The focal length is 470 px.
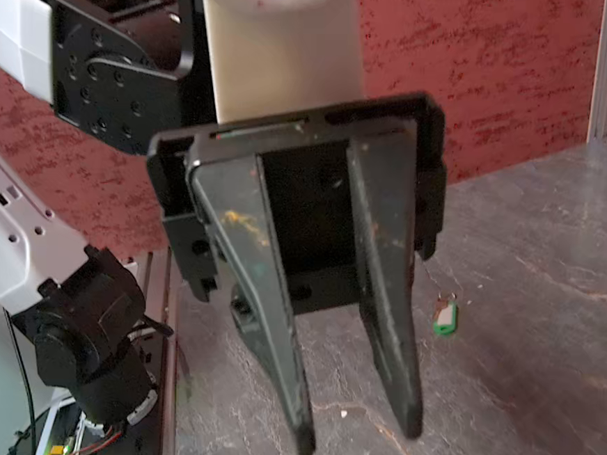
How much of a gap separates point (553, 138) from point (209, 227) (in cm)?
80.8

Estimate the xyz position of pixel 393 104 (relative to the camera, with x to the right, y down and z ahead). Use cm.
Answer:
(3.3, -4.0, 17.0)

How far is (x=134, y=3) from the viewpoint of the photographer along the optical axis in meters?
0.276

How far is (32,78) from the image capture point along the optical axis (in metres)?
0.263

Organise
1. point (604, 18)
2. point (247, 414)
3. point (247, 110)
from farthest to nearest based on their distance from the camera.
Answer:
point (604, 18) → point (247, 414) → point (247, 110)

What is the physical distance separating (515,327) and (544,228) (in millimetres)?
181

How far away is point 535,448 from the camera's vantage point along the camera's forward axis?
32.6cm

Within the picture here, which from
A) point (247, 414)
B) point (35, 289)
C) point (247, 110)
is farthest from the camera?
point (247, 414)

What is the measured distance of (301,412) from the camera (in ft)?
0.340

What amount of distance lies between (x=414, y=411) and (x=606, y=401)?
33.5cm

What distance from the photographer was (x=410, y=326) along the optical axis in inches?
4.52

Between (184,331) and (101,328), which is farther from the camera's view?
(184,331)

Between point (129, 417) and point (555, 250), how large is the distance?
48.0 cm

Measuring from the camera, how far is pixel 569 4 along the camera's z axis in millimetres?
707

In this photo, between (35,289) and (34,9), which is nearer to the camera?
(34,9)

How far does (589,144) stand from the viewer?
728mm

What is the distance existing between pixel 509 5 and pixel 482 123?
157mm

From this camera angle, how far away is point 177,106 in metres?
0.230

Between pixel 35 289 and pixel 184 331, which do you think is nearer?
pixel 35 289

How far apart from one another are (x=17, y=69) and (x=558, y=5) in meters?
0.722

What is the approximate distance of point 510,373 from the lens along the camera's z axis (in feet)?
1.280

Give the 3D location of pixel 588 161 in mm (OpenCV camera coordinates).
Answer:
(425, -90, 681)

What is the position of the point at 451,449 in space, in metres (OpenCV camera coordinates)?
(0.116, 0.162, 0.343)
